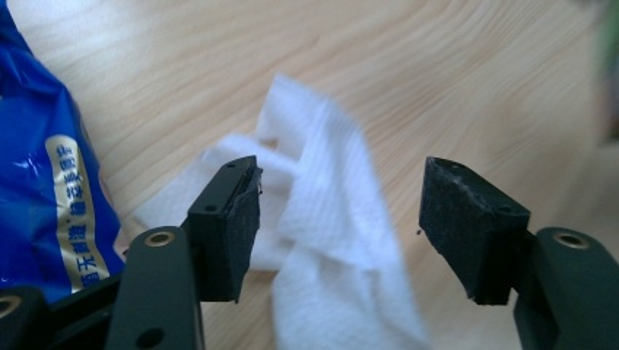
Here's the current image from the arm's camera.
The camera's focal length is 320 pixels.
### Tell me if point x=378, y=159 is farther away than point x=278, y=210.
yep

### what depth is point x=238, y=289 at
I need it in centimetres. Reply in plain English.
8.0 centimetres from the camera.

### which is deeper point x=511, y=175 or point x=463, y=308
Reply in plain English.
It would be point x=511, y=175.

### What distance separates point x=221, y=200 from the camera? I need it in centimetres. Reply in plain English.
It's about 7.7 centimetres away.

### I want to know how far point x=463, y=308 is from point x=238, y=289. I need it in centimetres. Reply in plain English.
Close to 11.7 centimetres.

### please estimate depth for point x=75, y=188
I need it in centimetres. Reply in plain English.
It's roughly 9.9 centimetres from the lens.

